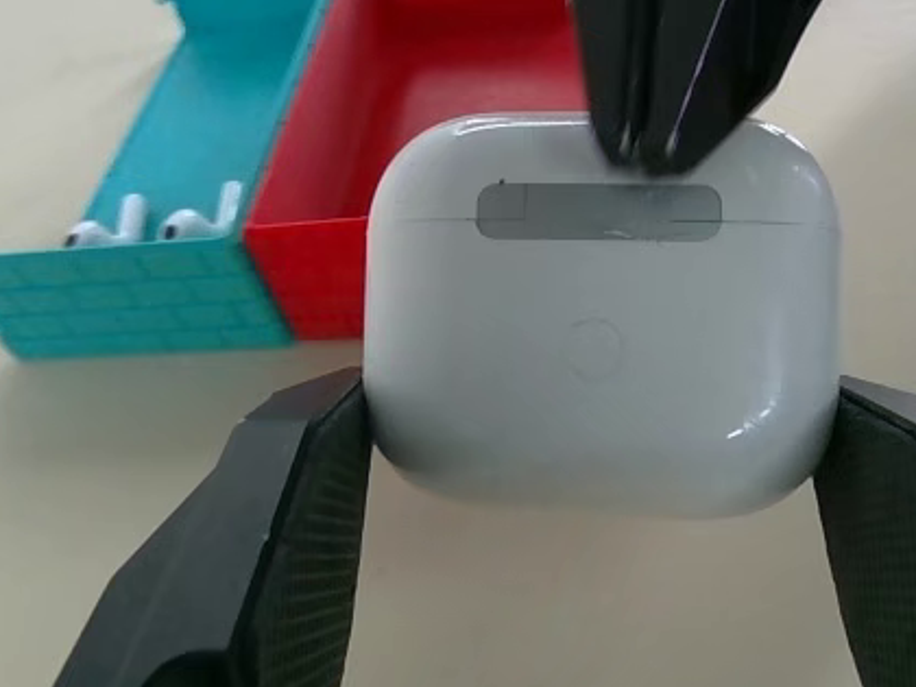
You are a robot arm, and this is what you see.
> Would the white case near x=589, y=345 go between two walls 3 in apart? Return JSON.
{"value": true}
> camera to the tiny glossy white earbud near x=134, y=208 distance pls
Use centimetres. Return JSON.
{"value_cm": 25.1}
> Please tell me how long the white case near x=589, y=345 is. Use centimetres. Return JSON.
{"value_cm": 5.1}
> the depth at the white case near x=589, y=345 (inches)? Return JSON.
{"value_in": 3.5}
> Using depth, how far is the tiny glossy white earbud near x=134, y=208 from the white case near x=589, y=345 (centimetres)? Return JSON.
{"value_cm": 20.6}
